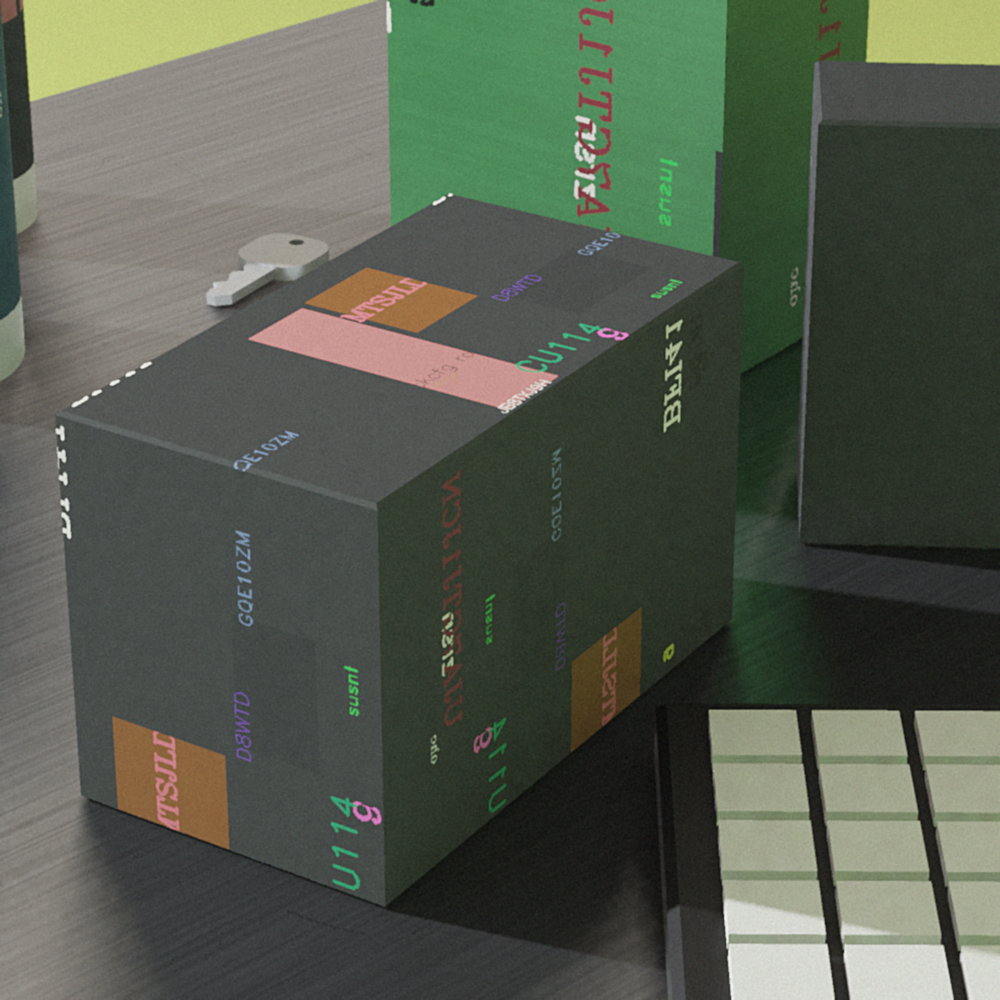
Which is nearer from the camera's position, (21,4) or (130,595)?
(130,595)

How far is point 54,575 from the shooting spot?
69.6 centimetres

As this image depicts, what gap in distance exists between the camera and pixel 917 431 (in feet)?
2.28

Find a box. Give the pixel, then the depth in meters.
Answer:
[400,536], 0.557 meters

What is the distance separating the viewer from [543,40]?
0.77 meters

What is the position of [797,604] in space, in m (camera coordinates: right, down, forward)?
(0.061, 0.022, 0.684)

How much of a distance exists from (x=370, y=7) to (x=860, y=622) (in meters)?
0.41

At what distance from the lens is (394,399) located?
1.920 feet

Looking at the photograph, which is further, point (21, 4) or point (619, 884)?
point (21, 4)

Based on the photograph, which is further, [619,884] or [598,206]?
[598,206]

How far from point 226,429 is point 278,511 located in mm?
22

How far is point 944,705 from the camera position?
619 millimetres

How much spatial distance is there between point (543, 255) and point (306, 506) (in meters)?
0.11

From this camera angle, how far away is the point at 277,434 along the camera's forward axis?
572mm

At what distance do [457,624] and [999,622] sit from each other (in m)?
0.15

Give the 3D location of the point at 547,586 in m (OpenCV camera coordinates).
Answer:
(0.009, 0.016, 0.605)

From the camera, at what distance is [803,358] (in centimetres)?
71.6

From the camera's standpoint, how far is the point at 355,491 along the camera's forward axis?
1.813ft
